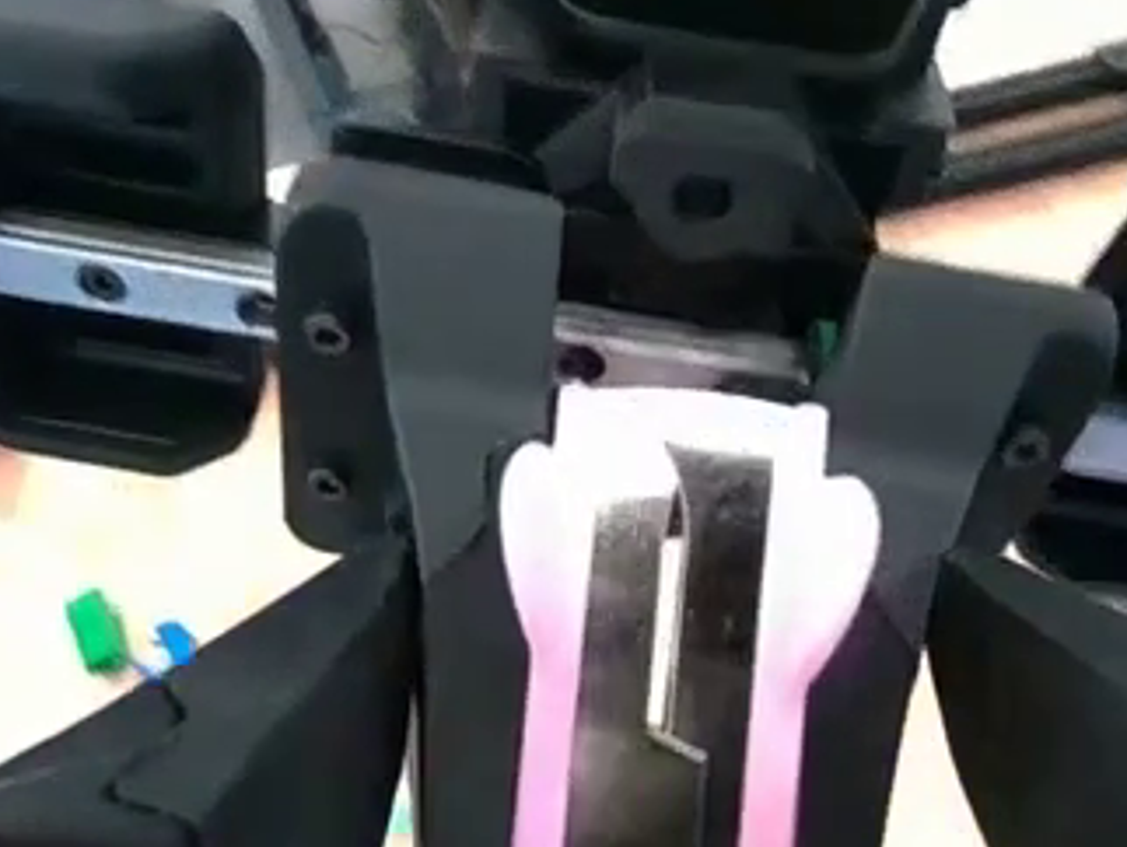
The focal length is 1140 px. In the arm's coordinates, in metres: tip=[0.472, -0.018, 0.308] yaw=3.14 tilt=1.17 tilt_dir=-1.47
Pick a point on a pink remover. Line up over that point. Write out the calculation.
Pink remover: at (670, 607)
Where the gripper would land: (684, 588)
Error right in the picture ≈ 0.001 m
Error up in the picture ≈ -0.013 m
Picture right, in the arm's axes = (cos(yaw), sin(yaw)) = (cos(3.14), sin(3.14)) = (-1.000, 0.002)
Picture up, in the arm's axes = (-sin(yaw), cos(yaw)) = (-0.002, -1.000)
Move = error right × picture right + error up × picture up = 0.001 × (-1.000, 0.002) + (-0.013) × (-0.002, -1.000) = (-0.001, 0.013) m
Goal = tip + move = (0.472, -0.018) + (-0.001, 0.013) = (0.471, -0.005) m
Length of the move = √((-0.001)² + 0.013²) = 0.013 m
Already lined up (within 0.02 m)? 0.013 < 0.02, so yes
